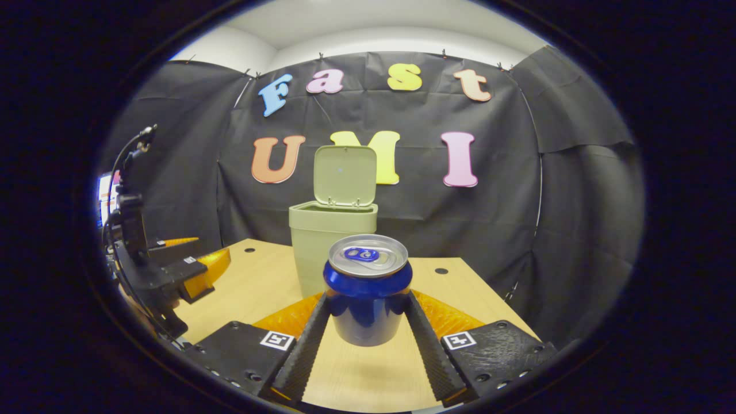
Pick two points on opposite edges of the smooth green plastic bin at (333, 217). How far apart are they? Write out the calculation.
Real size ≈ 18.7 cm
Edges: (289, 222), (376, 219)
Size in the image = √((376 - 289)² + (222 - 219)²) = 87 px
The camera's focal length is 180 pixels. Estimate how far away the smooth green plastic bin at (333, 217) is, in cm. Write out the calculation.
Distance = focal length · real size / size in the image = 180 · 18.7 / 87 = 38.7 cm
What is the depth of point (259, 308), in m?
0.363
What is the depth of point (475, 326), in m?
0.072
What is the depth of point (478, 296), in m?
0.451
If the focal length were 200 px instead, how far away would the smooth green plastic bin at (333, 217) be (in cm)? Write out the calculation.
Distance = focal length · real size / size in the image = 200 · 18.7 / 87 = 43.0 cm
